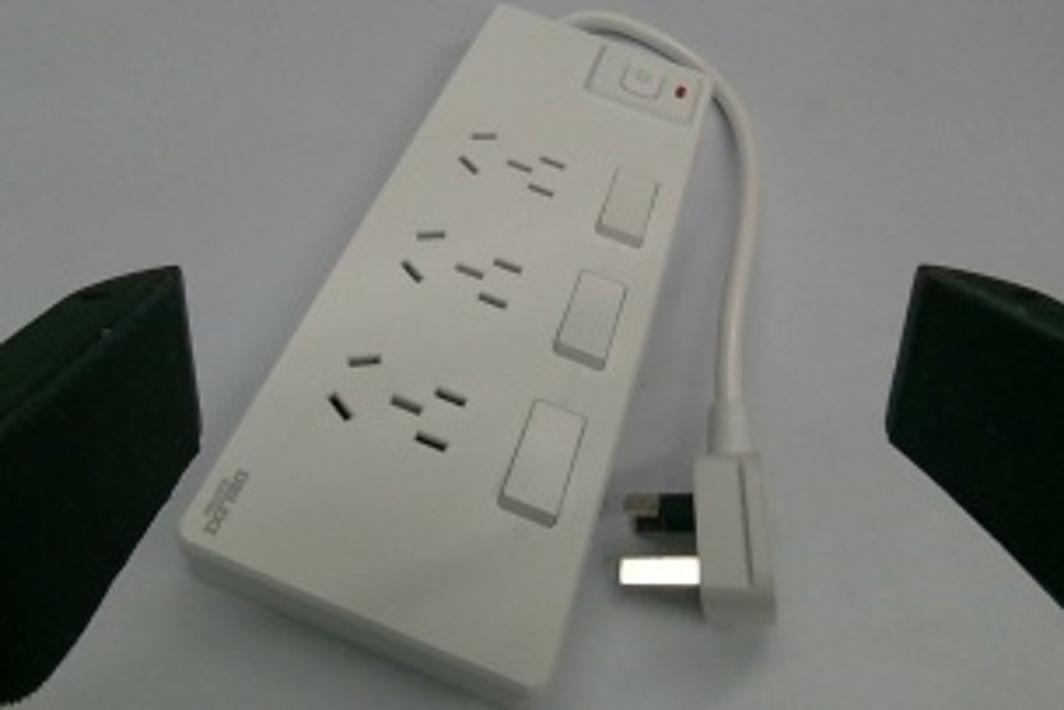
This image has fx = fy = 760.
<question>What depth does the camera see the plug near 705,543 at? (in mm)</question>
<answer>169 mm</answer>
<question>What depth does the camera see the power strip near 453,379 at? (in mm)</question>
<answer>189 mm</answer>
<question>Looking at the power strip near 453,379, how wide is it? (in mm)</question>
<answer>84 mm</answer>
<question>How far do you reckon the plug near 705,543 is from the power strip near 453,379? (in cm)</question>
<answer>7.0 cm</answer>
